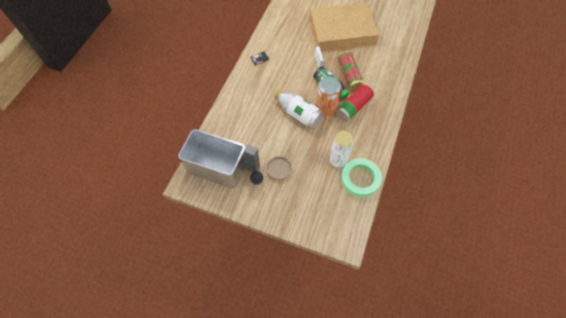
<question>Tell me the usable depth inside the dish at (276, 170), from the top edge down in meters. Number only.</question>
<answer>0.011</answer>
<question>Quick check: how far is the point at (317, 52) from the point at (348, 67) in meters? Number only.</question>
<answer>0.118</answer>
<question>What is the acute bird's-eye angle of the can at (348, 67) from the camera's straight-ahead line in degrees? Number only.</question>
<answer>13</answer>
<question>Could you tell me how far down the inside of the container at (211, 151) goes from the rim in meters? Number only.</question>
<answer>0.092</answer>
